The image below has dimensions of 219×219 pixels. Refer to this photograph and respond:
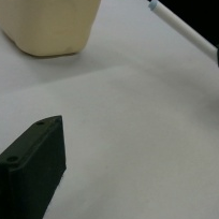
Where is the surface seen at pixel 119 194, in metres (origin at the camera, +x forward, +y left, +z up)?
(0.169, -0.008, -0.062)

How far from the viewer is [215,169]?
8.81 inches

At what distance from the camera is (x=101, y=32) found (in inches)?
14.19

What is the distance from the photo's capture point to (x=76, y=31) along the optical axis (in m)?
0.252

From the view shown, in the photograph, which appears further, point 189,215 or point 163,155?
point 163,155

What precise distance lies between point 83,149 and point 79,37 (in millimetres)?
134

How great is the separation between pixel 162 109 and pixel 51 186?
199 mm

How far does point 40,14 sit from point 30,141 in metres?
0.168

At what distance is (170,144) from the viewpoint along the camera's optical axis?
8.94 inches

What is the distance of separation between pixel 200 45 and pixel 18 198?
0.858 feet

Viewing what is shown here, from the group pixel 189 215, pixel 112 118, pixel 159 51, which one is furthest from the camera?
pixel 159 51

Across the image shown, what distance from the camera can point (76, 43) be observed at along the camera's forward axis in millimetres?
265

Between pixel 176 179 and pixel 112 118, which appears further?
pixel 112 118

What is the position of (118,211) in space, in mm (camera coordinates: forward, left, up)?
(159, -7, -70)

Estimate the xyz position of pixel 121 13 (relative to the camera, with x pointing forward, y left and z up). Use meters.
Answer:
(0.460, -0.025, 0.189)

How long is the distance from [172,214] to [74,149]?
0.089 metres

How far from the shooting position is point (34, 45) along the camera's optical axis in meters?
0.237

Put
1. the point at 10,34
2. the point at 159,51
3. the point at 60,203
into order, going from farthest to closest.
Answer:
the point at 159,51 → the point at 10,34 → the point at 60,203

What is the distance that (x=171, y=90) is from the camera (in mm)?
305

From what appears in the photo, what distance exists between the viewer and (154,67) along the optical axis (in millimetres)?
338

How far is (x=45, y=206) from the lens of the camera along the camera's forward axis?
0.271 feet

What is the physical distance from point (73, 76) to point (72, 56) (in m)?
0.041

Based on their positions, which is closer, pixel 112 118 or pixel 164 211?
pixel 164 211
